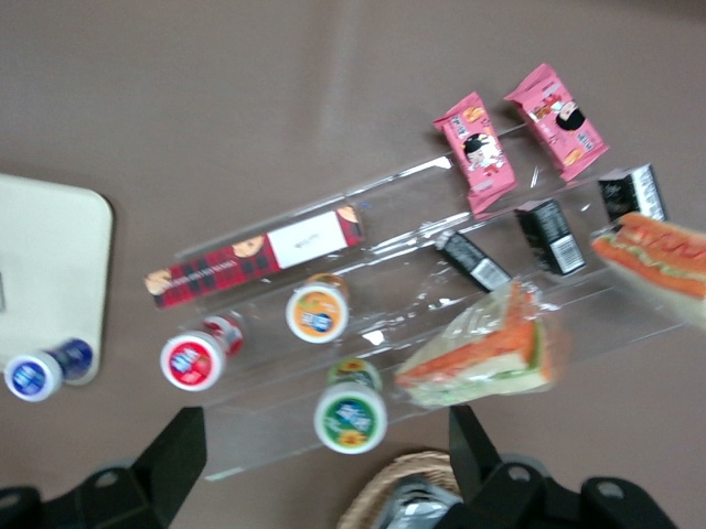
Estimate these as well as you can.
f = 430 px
So which is further, the spot at (343,425) or the spot at (682,105)?

The spot at (682,105).

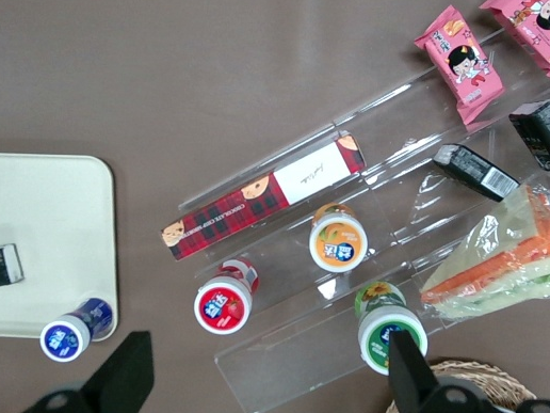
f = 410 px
So which is further, the spot at (463,78) or the spot at (473,396)?

The spot at (463,78).

